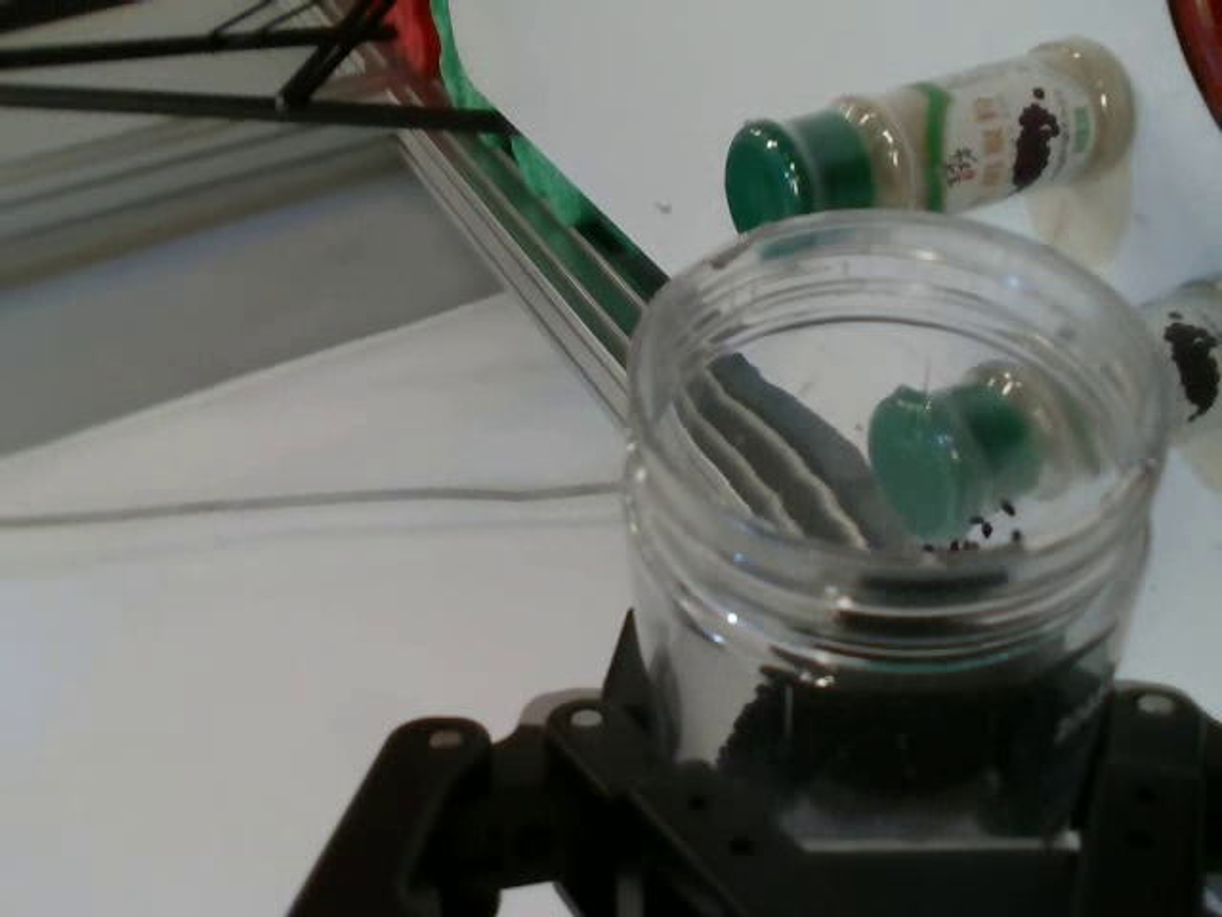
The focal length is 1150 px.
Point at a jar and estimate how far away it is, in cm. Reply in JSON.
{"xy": [948, 144], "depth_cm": 28.8}
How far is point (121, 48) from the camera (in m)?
0.93
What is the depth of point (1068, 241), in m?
0.34
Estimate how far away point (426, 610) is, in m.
0.73
